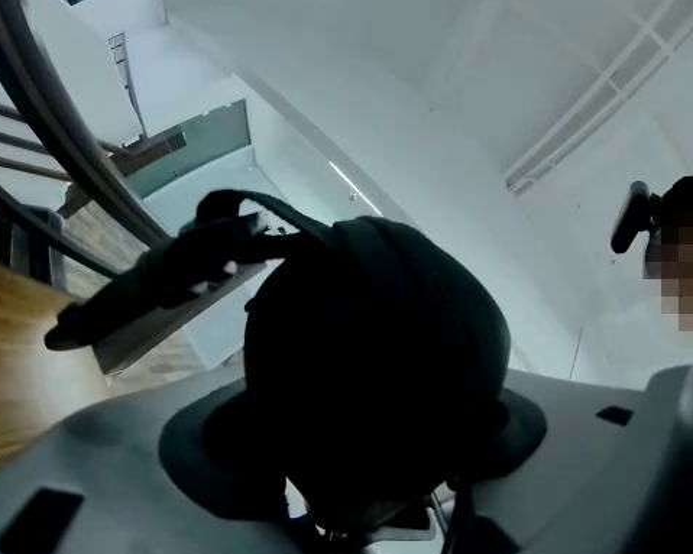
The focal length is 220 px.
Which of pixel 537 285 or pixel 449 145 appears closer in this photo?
pixel 537 285

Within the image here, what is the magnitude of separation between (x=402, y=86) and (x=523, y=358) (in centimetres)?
282.9

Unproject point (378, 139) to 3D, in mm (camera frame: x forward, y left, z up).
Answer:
(1502, -249, 1076)

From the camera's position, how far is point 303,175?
346.8cm

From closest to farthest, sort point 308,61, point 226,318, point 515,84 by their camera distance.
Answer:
point 515,84
point 308,61
point 226,318

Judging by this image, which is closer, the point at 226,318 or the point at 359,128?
the point at 359,128

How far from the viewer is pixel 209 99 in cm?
190.2

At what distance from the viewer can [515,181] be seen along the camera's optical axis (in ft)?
5.303

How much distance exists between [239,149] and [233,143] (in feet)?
0.501

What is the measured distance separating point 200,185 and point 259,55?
2.153 m

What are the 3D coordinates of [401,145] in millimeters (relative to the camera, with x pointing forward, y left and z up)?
(1542, -446, 1059)

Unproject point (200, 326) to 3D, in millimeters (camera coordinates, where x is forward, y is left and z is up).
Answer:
(2672, 1974, -708)

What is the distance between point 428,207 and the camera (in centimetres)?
141.1

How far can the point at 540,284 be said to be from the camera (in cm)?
145.3

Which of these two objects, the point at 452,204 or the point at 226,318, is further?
the point at 226,318

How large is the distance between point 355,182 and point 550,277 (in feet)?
6.144

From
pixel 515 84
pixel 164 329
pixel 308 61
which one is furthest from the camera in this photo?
pixel 308 61

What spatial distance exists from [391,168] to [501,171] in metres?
1.308

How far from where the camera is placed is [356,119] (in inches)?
60.00

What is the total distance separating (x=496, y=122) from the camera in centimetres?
153.3

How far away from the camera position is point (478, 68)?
129.4cm

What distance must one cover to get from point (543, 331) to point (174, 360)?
330.6 centimetres

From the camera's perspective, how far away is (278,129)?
3.024 m
